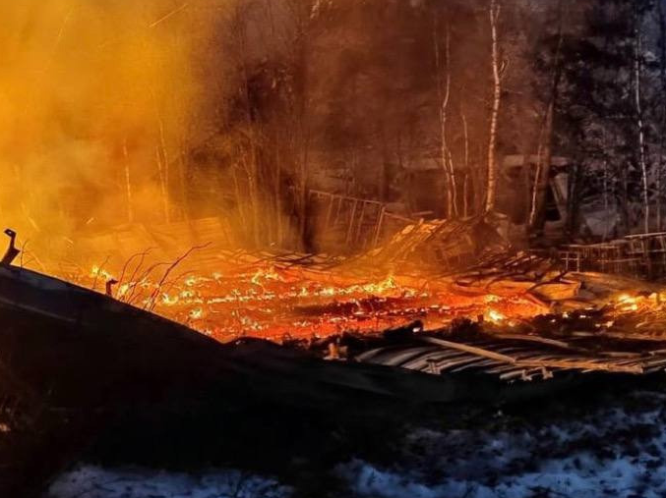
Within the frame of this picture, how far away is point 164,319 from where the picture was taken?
5401 millimetres

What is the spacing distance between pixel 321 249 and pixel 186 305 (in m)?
10.5

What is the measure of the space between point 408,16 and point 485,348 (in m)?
17.5

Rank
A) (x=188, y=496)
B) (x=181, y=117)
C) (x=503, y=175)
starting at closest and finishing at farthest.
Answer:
(x=188, y=496) < (x=181, y=117) < (x=503, y=175)

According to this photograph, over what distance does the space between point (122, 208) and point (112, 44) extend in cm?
602

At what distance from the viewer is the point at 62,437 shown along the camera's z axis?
4902mm

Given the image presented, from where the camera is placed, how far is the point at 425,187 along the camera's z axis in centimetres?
2825

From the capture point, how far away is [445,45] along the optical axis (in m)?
23.9

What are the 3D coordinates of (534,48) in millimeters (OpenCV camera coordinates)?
(5712, -5685, 22301)

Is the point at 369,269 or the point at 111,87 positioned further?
the point at 111,87

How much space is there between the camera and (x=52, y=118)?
642 inches

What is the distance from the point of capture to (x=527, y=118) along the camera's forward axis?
25.5 meters

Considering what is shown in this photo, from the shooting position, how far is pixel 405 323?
10.0 metres

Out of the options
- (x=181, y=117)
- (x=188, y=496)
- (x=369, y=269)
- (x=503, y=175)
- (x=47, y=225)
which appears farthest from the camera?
(x=503, y=175)

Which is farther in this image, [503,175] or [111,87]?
[503,175]

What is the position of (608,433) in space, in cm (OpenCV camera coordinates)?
(202, 135, 582)

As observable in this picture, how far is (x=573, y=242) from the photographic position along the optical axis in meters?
22.2

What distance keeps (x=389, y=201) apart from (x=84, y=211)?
9.66m

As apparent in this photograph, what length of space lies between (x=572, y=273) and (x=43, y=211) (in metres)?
11.3

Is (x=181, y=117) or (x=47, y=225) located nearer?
(x=47, y=225)

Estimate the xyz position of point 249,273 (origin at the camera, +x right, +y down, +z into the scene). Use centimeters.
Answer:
(-140, 41, 1348)

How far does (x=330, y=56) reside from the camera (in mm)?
22781

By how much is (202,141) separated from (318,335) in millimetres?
14873
